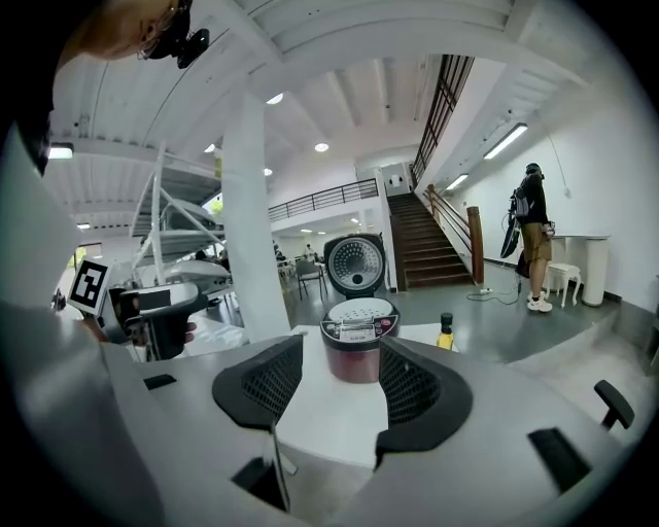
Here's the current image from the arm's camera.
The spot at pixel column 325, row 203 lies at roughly 6.21 m from the camera.
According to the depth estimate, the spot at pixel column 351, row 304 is 0.64 m from the camera.
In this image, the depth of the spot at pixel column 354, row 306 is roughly 0.63 m.
